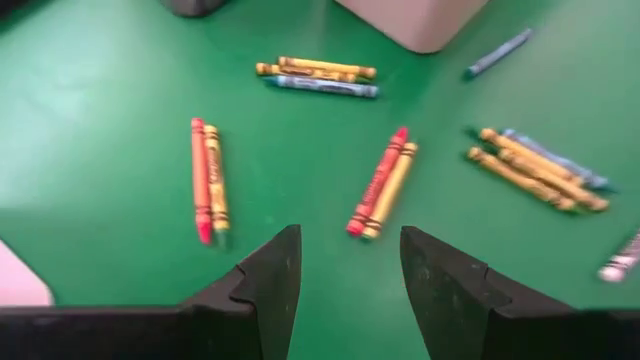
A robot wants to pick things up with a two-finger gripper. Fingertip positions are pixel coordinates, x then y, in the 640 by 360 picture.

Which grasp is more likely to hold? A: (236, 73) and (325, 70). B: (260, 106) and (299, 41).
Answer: B

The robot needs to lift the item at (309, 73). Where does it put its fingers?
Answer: [[312, 115], [326, 46]]

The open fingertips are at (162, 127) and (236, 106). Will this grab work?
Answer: No

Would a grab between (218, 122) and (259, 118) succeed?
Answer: No

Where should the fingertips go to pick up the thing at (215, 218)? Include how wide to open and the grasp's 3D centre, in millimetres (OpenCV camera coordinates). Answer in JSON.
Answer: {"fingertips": [[166, 191], [252, 180]], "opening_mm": 58, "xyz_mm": [-77, 2, 221]}

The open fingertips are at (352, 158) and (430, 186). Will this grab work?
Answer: Yes

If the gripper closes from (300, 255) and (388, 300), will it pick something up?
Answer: No

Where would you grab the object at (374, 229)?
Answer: [[353, 180], [408, 208]]

